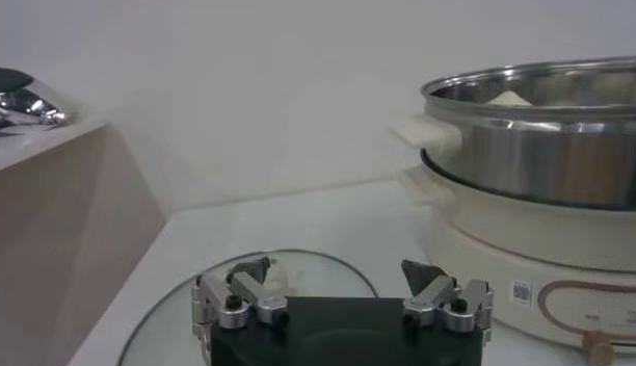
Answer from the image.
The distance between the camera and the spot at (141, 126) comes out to 63.8 cm.
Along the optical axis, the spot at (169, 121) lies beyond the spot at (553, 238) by 37.1 cm.
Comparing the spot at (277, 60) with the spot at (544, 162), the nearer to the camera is the spot at (544, 162).
